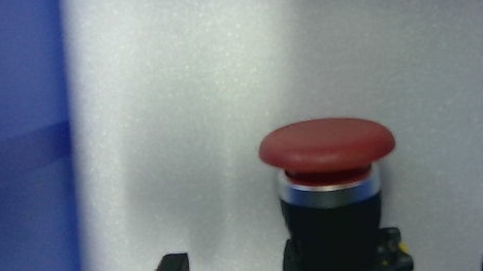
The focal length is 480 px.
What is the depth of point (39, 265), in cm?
14.1
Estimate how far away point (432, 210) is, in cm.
15.9
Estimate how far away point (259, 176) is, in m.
0.16
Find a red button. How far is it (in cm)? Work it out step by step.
Location: (319, 146)
Edge pixels: (260, 148), (392, 148)
Size in pixels = 392 - 260 = 132 px
Actual size ≈ 3.6 cm
Distance from the camera = focal length · actual size / size in pixels = 480 · 3.6 / 132 = 13.1 cm
